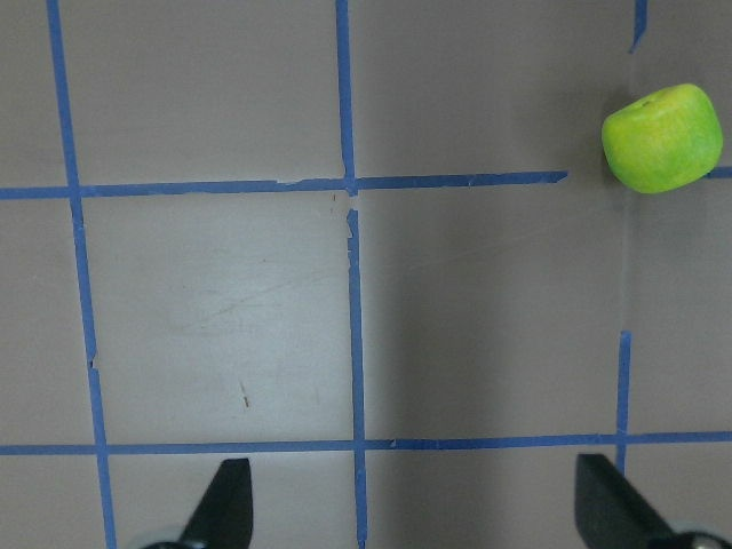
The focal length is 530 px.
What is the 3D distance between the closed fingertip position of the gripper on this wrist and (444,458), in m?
0.353

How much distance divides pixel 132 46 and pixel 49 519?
44.3cm

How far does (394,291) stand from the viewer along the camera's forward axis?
0.468 m

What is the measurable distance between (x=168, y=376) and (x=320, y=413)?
14.2 centimetres

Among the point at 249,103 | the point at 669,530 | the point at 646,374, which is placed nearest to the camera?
the point at 669,530

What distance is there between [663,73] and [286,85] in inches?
12.34

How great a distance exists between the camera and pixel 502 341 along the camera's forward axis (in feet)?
1.554

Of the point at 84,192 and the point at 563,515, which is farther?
the point at 563,515

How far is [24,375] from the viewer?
48.4 centimetres

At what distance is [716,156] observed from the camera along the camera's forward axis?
39.2cm

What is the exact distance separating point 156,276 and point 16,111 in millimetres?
180

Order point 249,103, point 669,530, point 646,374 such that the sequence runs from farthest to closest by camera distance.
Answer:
point 646,374
point 249,103
point 669,530

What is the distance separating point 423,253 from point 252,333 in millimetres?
169

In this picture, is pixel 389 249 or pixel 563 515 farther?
pixel 563 515

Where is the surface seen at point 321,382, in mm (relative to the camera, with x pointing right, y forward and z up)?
(-43, 482, -96)

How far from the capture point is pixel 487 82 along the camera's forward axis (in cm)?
44.0

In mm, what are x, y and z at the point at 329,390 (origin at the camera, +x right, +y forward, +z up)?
(-36, 483, -104)

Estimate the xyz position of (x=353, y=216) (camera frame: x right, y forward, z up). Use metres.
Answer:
(-0.013, 0.459, 0.052)

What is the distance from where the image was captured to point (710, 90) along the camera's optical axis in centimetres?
44.0

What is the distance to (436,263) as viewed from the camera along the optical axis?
1.521 ft

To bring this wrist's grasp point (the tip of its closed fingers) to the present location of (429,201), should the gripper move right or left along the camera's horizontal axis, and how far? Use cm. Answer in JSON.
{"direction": "right", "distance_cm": 3.9}

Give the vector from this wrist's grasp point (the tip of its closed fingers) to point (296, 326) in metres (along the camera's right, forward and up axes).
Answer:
(-0.077, 0.314, 0.013)

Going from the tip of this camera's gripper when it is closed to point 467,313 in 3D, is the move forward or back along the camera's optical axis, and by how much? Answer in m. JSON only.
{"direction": "forward", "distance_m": 0.310}

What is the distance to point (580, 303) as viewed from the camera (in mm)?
467

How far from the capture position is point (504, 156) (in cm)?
44.9

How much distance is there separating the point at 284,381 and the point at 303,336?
1.80 inches

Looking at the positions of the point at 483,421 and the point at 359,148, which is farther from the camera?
the point at 483,421
